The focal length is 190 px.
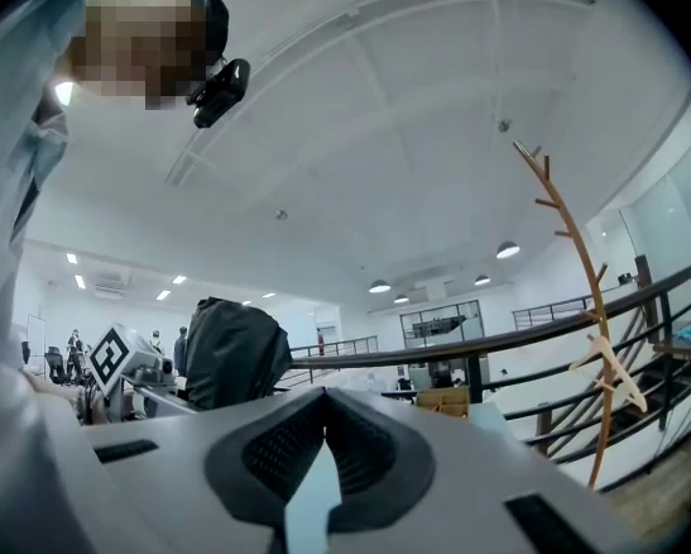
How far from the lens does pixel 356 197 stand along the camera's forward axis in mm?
3495

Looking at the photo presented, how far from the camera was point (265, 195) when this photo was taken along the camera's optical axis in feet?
9.908

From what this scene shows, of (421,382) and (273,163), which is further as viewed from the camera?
(421,382)

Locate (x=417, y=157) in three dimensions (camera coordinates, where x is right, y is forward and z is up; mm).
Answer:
(1180, 2792, 1936)

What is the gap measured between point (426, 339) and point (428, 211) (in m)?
4.141

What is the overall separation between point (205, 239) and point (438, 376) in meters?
7.870

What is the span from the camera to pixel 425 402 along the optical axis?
626 mm

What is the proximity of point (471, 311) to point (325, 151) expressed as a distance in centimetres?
659.3

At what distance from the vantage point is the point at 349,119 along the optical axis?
211.1cm

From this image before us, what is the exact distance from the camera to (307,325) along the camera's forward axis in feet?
17.595

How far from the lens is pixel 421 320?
6210 millimetres

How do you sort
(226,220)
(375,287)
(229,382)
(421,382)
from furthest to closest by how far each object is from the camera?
(421,382) → (375,287) → (226,220) → (229,382)

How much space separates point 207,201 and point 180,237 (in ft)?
2.545

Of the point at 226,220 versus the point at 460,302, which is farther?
the point at 460,302

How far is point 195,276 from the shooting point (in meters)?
2.306

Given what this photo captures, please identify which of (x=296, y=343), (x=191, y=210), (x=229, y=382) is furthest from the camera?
(x=296, y=343)

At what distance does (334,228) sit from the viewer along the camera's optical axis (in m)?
4.200

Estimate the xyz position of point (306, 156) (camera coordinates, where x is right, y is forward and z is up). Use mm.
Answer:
(-539, 2527, 1772)

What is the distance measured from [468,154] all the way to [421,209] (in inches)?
57.31

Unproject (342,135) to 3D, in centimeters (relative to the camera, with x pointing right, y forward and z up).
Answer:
(-0.4, 232.6, 193.1)

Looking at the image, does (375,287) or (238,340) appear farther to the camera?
(375,287)

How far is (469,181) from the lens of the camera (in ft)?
10.650

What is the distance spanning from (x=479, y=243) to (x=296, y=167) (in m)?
5.402
